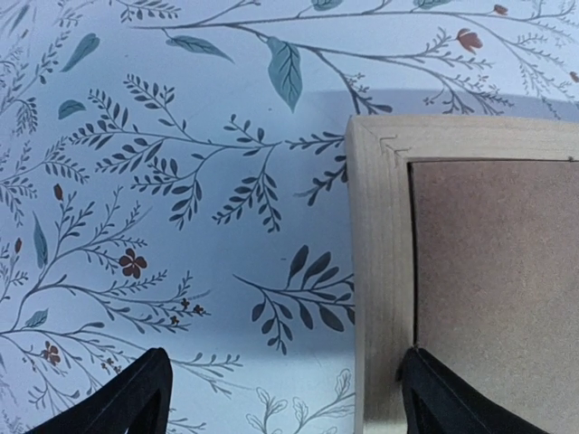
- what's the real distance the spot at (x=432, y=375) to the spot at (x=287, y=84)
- 12.5 cm
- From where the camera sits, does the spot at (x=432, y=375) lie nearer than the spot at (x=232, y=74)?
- Yes
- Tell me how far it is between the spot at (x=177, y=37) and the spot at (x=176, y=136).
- 5.7 cm
